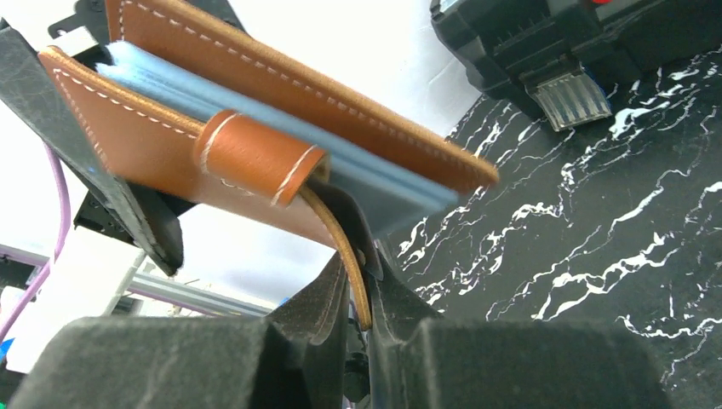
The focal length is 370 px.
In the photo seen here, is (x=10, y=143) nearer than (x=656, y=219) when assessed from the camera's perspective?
No

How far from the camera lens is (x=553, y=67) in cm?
40.0

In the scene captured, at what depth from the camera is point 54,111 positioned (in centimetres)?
14.3

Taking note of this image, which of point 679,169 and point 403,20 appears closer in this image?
point 679,169

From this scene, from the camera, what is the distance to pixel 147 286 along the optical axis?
2.129 ft

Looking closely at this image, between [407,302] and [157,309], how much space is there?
741mm

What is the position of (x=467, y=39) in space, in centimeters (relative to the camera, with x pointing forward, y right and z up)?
(42.1, 12.2, 19.3)

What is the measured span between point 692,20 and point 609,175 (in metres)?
0.154

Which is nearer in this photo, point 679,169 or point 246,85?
point 246,85

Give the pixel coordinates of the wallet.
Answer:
[170, 153]

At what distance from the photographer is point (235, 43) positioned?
3.11 inches

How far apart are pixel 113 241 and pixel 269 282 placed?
0.521m

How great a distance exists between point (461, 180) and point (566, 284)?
35.8 centimetres

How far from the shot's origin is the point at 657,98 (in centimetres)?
39.2

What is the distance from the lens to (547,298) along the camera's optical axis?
0.400 meters

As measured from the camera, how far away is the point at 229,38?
78 millimetres

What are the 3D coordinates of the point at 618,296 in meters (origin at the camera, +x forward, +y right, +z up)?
(0.346, 0.243, -0.083)

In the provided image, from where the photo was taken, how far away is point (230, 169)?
0.267 ft
